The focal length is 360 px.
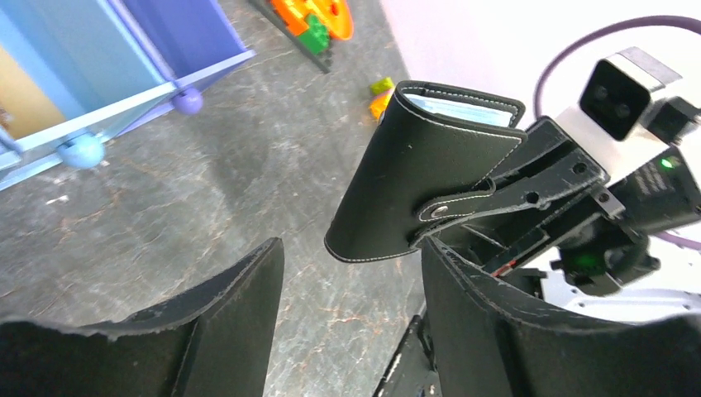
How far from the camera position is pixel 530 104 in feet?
2.20

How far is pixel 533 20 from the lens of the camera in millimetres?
624

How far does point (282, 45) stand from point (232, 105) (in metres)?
0.12

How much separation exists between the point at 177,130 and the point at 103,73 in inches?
2.86

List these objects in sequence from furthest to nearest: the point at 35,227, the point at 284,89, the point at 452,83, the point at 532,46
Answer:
the point at 452,83, the point at 532,46, the point at 284,89, the point at 35,227

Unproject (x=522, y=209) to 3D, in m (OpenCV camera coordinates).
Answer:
(0.100, 0.006, 0.215)

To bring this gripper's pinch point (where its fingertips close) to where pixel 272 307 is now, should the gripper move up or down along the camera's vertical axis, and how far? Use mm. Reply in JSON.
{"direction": "down", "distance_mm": 20}

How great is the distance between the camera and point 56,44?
7.61 inches

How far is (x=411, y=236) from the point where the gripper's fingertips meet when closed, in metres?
0.07

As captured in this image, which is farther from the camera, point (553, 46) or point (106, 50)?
point (553, 46)

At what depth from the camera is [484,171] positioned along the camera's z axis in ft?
0.58

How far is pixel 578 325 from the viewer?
0.06 meters

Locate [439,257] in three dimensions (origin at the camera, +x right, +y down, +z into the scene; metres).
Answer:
(0.027, 0.019, 0.116)

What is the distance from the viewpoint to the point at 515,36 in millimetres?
645

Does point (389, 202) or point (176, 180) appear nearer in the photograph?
point (389, 202)

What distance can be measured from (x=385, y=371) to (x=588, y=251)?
0.24m

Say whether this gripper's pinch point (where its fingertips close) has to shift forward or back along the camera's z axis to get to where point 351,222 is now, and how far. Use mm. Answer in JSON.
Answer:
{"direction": "forward", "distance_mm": 43}

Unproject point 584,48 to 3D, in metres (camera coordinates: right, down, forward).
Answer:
(0.390, -0.258, 0.604)

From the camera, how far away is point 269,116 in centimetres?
35.0

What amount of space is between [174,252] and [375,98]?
1.315ft

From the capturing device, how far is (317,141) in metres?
0.41

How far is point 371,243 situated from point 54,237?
169 mm

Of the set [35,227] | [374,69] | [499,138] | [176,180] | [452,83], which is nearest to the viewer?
[499,138]

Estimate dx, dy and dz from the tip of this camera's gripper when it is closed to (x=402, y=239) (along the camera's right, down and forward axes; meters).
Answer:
(0.028, 0.004, 0.055)

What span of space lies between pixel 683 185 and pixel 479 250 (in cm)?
14.4

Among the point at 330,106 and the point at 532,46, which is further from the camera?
the point at 532,46

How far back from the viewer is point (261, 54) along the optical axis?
36.2 centimetres
